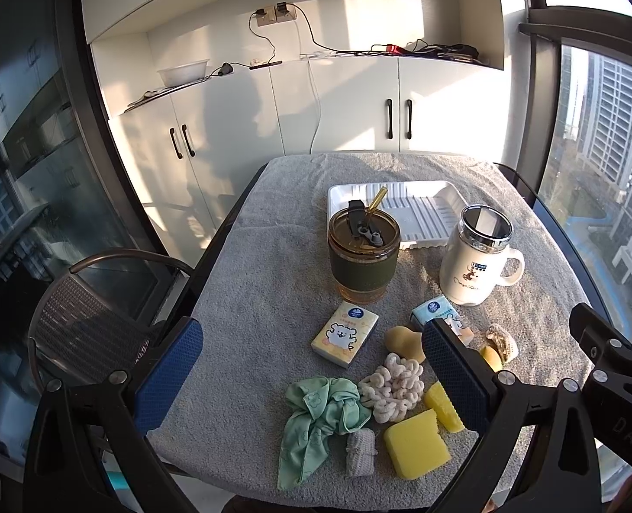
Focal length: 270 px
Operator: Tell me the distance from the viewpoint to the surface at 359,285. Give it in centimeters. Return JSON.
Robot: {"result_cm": 32.3}
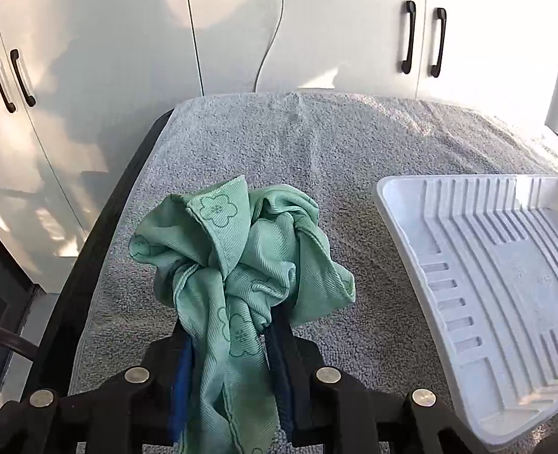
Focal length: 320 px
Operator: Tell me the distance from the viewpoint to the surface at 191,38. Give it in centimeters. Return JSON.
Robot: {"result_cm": 43.1}
